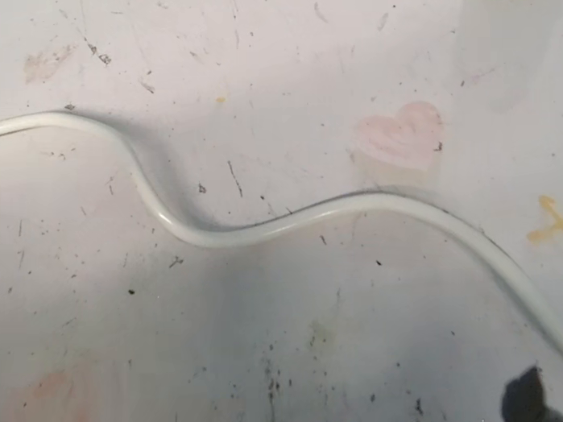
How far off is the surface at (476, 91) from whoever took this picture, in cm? Close to 24.2 cm.
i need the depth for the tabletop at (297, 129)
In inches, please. 9.7 in, roughly.
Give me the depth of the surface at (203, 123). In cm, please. It's about 25.3 cm away.
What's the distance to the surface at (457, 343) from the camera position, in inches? Roughly 7.8 in.
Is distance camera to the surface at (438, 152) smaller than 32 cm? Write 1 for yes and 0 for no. 1
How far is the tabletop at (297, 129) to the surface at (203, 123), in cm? approx 4.5 cm
